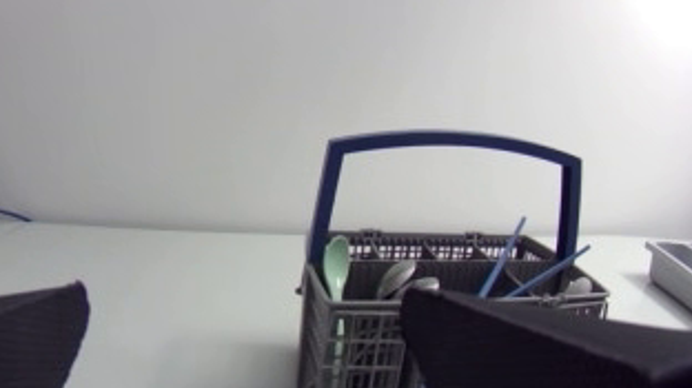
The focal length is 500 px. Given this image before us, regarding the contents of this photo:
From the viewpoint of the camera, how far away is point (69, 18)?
664 mm

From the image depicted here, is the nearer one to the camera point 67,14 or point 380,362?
point 380,362

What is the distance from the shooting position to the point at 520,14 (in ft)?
2.684

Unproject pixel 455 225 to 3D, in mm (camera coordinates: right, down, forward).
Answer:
(197, 55, 884)

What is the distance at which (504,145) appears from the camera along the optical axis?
14.10 inches

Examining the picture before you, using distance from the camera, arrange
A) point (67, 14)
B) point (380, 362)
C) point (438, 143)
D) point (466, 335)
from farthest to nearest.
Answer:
point (67, 14)
point (438, 143)
point (380, 362)
point (466, 335)

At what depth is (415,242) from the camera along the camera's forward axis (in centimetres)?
45.1

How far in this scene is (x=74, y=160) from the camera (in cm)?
72.0

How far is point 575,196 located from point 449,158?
1.552 ft

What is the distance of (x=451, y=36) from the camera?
801 millimetres

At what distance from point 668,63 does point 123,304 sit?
44.11 inches

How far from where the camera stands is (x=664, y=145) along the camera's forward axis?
0.958m

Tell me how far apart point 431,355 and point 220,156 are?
0.712 metres

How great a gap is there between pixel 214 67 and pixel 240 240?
0.270 m

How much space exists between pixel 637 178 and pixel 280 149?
29.96 inches

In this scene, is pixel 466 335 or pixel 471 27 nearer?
pixel 466 335

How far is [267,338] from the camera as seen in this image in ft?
1.549

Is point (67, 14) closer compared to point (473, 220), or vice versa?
point (67, 14)

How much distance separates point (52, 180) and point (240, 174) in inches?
12.45

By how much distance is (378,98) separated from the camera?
799 millimetres

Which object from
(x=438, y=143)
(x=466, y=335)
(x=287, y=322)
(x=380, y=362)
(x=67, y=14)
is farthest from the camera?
(x=67, y=14)

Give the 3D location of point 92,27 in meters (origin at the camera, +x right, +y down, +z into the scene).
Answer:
(-0.386, -0.261, 0.676)

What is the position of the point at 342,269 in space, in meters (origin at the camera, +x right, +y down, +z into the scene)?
(-0.002, 0.054, 0.358)
